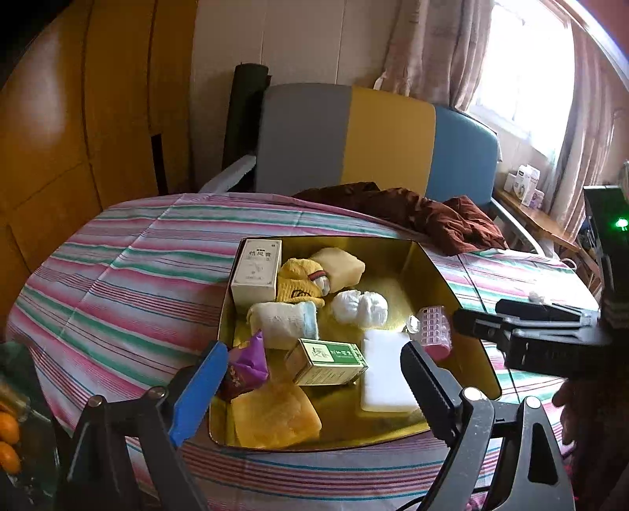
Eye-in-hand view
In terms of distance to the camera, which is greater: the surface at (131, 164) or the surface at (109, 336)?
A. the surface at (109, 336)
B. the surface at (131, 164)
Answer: B. the surface at (131, 164)
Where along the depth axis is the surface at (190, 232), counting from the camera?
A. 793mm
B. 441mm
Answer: B. 441mm
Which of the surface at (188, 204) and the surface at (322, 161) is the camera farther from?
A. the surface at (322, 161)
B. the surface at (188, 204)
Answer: A. the surface at (322, 161)
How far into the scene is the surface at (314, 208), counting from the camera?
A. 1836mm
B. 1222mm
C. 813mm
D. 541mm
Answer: D. 541mm
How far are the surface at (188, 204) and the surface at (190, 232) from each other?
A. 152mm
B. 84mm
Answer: A. 152mm
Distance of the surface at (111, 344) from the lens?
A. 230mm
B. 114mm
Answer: A. 230mm
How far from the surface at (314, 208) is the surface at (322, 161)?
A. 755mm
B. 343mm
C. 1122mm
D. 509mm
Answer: D. 509mm
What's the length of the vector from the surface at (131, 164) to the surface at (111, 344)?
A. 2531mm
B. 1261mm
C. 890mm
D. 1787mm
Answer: C. 890mm
